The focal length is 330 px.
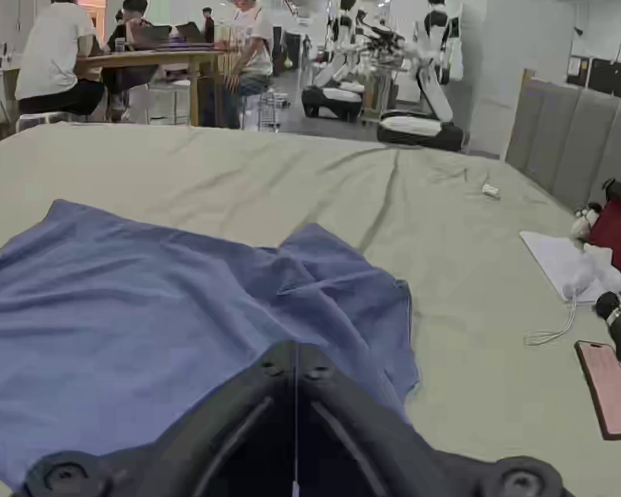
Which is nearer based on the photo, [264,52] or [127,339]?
[127,339]

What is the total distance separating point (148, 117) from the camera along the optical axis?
2793 millimetres

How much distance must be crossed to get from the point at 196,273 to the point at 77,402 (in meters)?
0.217

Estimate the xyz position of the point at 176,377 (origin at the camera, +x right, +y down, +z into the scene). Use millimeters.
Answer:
(-128, 129, 291)

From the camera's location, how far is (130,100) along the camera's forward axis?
2.656 meters

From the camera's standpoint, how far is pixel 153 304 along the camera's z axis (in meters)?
0.364

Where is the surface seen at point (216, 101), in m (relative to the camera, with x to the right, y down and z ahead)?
(-0.659, -1.013, 2.060)

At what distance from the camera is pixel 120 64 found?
5.154 ft

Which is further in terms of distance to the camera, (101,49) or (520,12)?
(520,12)

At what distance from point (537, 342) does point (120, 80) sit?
3.012 metres

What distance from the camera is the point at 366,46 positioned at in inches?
123.02

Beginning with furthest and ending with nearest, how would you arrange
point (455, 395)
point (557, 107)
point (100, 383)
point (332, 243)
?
point (557, 107)
point (332, 243)
point (455, 395)
point (100, 383)

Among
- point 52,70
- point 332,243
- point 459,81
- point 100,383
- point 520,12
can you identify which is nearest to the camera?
point 100,383

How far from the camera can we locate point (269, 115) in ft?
10.932

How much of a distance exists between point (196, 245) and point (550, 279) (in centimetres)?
59.7

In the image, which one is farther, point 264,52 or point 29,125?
point 264,52

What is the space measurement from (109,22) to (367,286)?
25.531 feet

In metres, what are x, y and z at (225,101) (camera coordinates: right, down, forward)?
(-0.588, -0.994, 2.039)

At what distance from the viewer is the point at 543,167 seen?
875mm

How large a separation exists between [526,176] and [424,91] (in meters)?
1.716

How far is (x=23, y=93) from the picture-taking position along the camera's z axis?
49.15 inches

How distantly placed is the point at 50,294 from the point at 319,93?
11.961 feet

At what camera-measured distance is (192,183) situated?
671 mm
